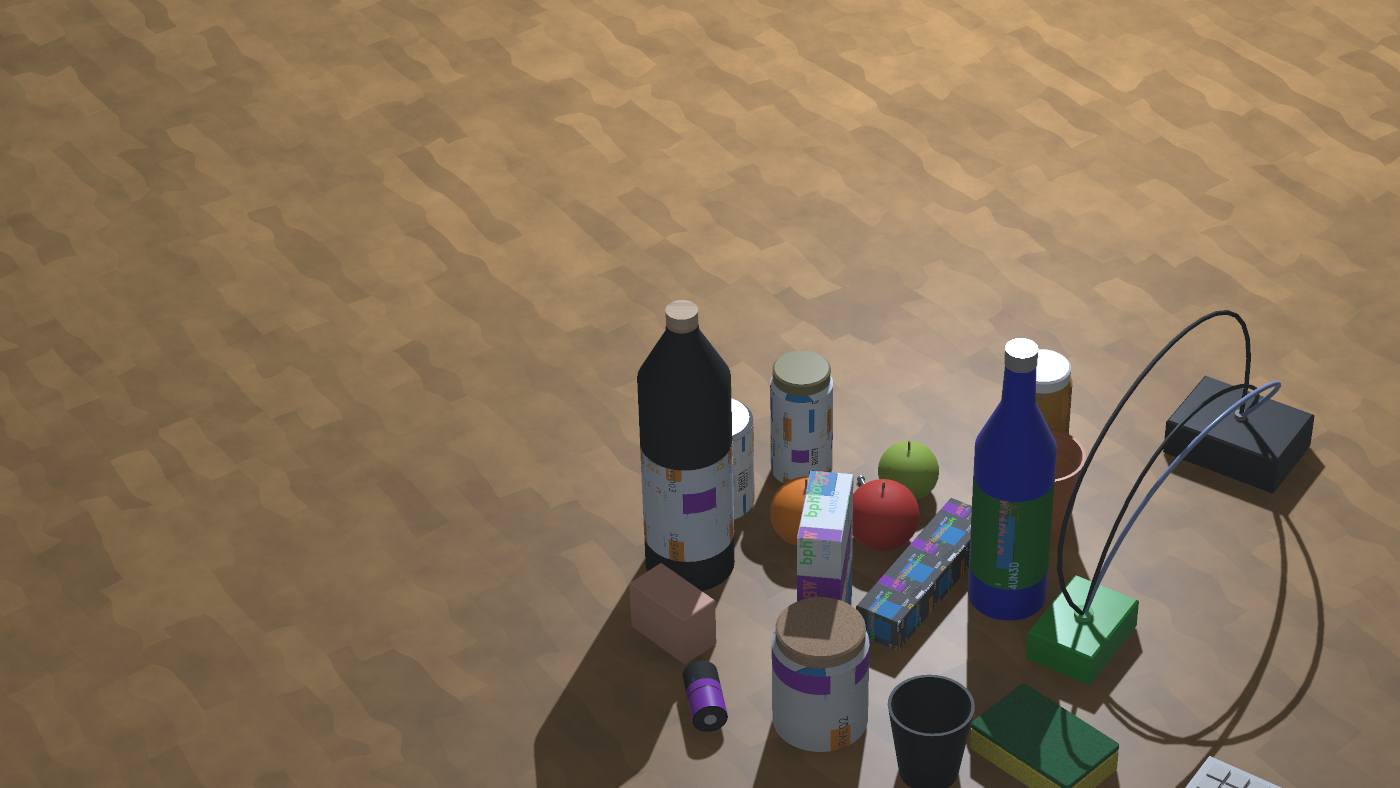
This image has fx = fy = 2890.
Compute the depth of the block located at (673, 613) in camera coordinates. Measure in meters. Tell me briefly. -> Somewhere near 2.71 metres.
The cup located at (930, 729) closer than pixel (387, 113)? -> Yes.
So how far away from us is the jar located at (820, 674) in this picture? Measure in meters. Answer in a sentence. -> It's 2.58 metres away.
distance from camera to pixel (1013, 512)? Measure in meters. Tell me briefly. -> Roughly 2.69 metres from the viewpoint.
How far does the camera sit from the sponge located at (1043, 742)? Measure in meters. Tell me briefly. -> Maybe 2.60 metres.
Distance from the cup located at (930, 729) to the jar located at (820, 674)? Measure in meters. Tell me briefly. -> Roughly 0.13 metres in a straight line.
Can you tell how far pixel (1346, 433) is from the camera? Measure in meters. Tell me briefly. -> Depth: 2.98 metres.
